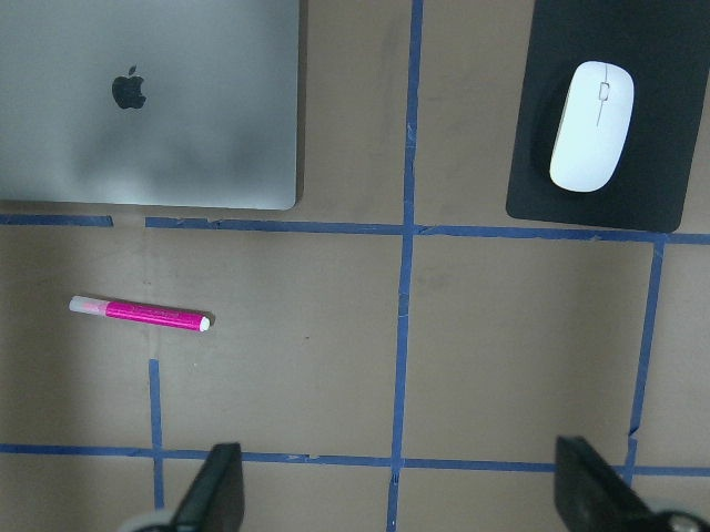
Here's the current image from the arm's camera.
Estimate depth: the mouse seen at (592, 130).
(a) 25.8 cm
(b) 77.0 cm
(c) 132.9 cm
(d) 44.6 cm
d
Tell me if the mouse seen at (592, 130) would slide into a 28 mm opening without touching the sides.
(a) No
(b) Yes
a
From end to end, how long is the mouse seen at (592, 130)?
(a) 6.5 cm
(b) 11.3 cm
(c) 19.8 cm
b
